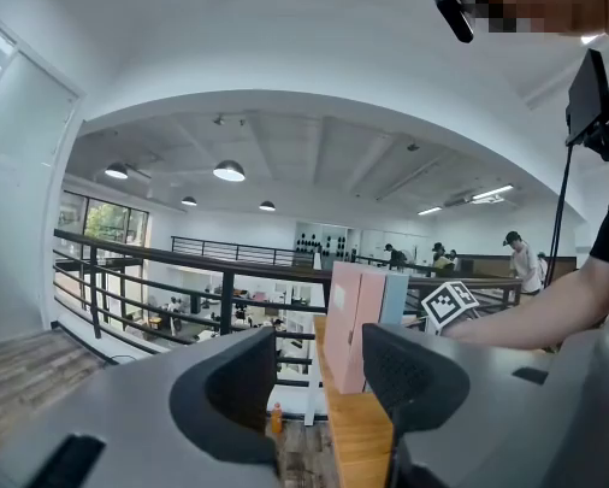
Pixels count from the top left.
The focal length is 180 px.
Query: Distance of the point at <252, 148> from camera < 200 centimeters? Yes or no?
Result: no
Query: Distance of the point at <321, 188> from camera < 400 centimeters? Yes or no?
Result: no
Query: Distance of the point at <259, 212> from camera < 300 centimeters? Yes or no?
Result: no
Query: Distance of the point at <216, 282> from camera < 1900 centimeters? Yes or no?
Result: yes
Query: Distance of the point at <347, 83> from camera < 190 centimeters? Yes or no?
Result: yes
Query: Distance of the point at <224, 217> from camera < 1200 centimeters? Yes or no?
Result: yes
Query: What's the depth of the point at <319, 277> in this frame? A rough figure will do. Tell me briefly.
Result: The point at <319, 277> lies at roughly 104 centimeters from the camera.
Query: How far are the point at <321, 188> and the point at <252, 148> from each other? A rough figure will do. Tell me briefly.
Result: The distance from the point at <321, 188> to the point at <252, 148> is 323 centimeters.
